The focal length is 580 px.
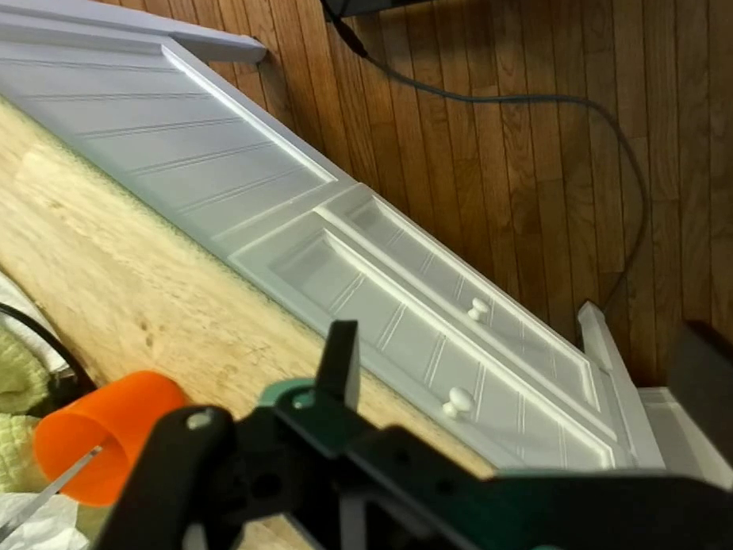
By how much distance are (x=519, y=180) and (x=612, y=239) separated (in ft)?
0.76

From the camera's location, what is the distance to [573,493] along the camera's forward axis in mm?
90

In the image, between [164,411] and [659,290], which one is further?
[659,290]

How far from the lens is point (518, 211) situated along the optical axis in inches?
47.94

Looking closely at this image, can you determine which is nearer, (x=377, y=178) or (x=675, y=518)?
(x=675, y=518)

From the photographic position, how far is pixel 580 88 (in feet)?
3.65

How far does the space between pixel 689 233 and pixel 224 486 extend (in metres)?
1.25

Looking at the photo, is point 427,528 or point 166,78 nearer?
point 427,528

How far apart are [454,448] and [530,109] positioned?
34.66 inches

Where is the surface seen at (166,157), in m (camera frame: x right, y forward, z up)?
(-0.184, 0.553, 0.109)

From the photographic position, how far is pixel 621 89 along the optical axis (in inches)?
43.02

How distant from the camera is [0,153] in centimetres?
45.9

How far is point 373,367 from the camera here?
0.46 m

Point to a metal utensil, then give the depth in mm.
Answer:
(43, 497), 418 mm

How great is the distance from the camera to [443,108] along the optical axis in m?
1.20

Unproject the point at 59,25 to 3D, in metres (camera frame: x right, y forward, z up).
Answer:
(-0.323, 0.643, 0.264)

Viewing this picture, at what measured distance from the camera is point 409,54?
3.872ft

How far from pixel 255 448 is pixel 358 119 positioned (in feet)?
3.92
